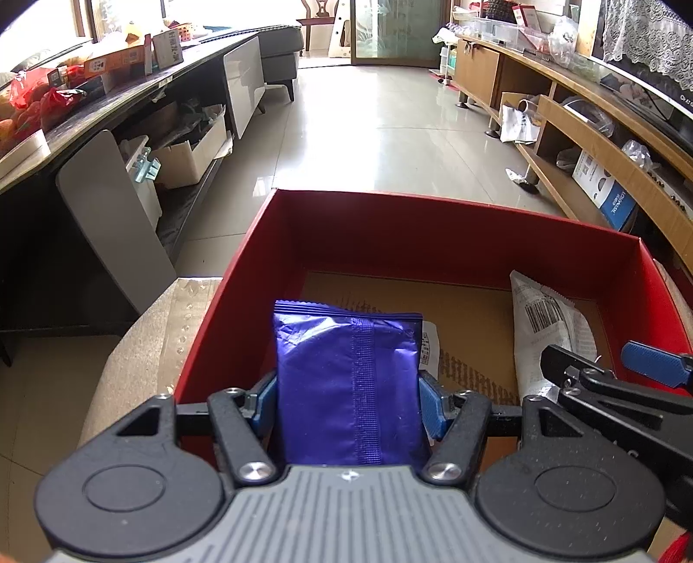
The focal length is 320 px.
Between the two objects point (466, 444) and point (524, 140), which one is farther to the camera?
point (524, 140)

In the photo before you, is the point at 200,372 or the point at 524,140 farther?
the point at 524,140

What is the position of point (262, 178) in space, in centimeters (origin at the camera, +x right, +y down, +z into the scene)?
(-24.6, -33.9, 82.9)

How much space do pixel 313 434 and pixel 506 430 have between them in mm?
71

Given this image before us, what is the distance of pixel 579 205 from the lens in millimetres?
569

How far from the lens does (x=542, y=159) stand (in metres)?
0.694

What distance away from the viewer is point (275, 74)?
3.733ft

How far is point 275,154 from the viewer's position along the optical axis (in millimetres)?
926

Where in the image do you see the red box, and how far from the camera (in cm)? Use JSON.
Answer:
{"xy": [455, 234], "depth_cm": 19.9}

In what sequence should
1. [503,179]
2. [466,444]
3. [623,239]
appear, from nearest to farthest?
[466,444], [623,239], [503,179]

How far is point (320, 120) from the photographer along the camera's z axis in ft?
3.671

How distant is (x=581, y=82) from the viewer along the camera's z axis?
1.586 ft

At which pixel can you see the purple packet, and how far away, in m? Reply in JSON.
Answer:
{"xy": [349, 381], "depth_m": 0.126}

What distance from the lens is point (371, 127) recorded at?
41.83 inches

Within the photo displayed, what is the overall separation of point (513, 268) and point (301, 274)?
0.503 ft

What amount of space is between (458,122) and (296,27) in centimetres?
82.8

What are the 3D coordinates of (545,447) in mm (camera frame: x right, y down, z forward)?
(46, 35, 60)

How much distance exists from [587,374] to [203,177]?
0.720m

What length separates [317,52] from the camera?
2256 mm
